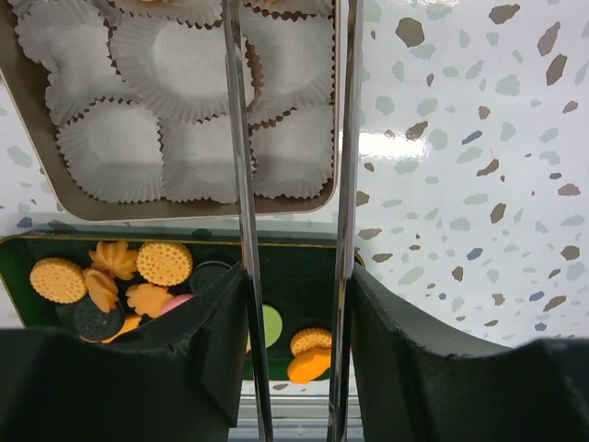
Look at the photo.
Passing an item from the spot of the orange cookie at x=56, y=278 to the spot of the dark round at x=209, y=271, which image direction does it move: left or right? Right.
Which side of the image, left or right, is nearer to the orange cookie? Left.
